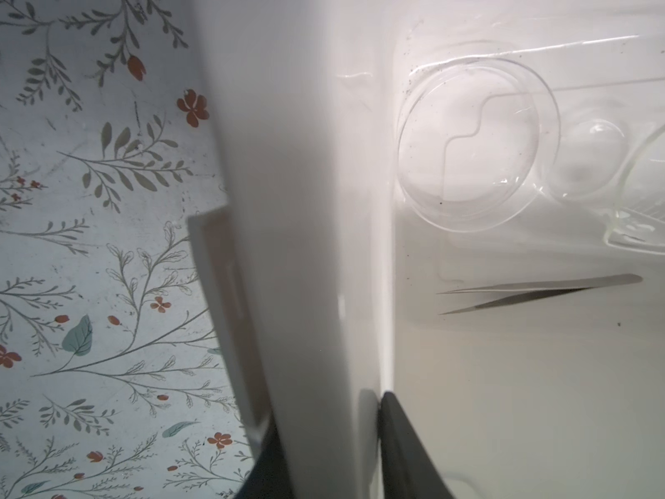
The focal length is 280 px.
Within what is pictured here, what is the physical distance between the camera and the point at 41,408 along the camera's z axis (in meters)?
0.22

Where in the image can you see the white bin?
[308, 216]

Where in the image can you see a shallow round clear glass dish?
(476, 146)

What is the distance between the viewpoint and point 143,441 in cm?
24.3

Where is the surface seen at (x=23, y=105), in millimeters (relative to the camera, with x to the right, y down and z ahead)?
(-165, -72, 155)

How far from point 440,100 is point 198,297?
20.3 cm

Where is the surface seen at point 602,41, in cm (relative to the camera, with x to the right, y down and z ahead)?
(14.5, -10.4, 14.6)

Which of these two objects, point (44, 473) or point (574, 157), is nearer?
point (574, 157)

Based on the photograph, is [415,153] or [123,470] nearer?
[415,153]

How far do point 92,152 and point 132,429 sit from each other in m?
0.21

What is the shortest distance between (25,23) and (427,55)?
20.7 cm

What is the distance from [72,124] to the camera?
16.1cm

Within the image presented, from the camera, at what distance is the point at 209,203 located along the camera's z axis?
0.602ft

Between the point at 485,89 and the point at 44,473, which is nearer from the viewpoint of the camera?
the point at 485,89

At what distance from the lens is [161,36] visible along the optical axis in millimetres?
152

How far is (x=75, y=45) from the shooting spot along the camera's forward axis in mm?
149

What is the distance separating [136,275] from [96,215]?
0.04m

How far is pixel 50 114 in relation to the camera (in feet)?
0.52

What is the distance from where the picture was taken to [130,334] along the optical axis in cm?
20.8
